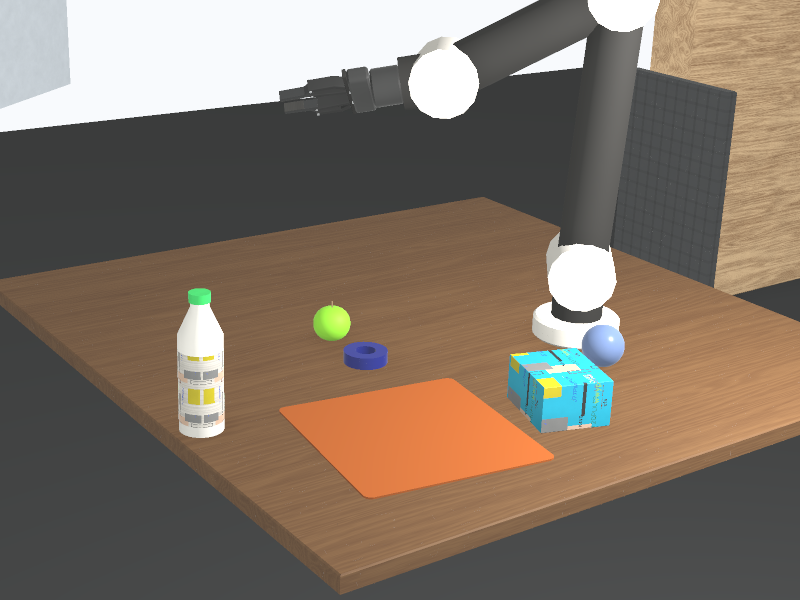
What's the range from the camera to the ball located at [603, 345]? Tell me briefly.
Approximately 212 centimeters.
Estimate the distance from the camera to the bottle located at [200, 369]. Tell me briefly.
Depth: 185 centimeters.
What is the distance between the ball located at [603, 345] and the box located at [559, 390], measured point to point? Answer in a sentence.
My estimate is 23 centimeters.
If you stretched a string from the bottle located at [200, 369] straight to point [726, 156], how long would it be? Answer in a sentence.
It's about 236 centimeters.
Where along the depth axis is the box located at [559, 390], counting from the camera? Tell me briefly.
Approximately 191 centimeters.
Tell me the distance from the viewpoint to point [423, 124]. Answer in a sentence.
It's about 649 centimeters away.
